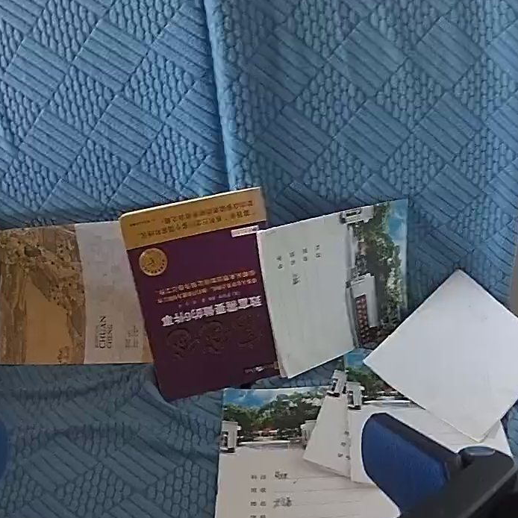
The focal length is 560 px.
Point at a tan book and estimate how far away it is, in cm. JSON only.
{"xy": [57, 294], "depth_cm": 68.1}
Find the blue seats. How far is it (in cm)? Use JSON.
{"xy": [101, 436], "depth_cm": 56.1}
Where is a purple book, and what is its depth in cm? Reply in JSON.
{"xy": [202, 302], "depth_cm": 57.0}
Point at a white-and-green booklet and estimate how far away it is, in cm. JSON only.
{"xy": [334, 288], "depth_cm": 58.5}
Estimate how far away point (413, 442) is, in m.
0.108
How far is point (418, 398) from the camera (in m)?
0.535
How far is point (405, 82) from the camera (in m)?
0.498
